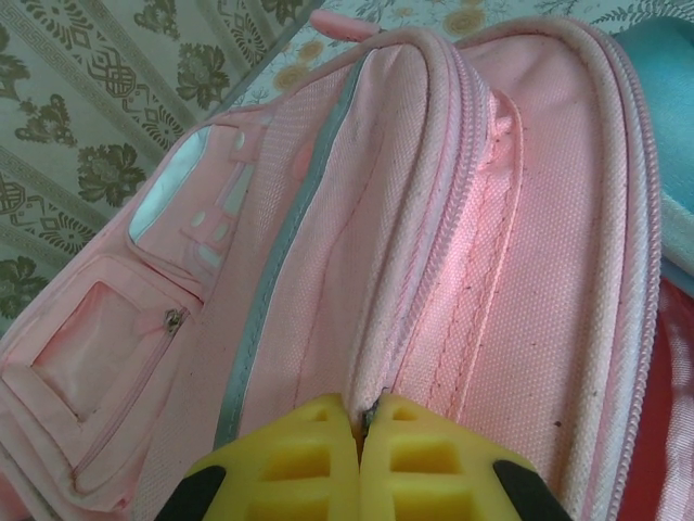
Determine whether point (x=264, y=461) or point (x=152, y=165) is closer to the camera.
point (x=264, y=461)
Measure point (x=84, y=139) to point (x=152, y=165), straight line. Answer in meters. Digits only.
0.073
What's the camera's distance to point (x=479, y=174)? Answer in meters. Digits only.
0.106
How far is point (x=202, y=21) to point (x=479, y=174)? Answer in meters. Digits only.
0.424
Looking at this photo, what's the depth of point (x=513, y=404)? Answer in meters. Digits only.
0.090
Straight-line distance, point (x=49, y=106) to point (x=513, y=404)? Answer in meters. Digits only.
0.419
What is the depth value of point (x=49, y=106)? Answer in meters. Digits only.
0.350
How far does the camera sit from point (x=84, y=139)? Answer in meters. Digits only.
0.381
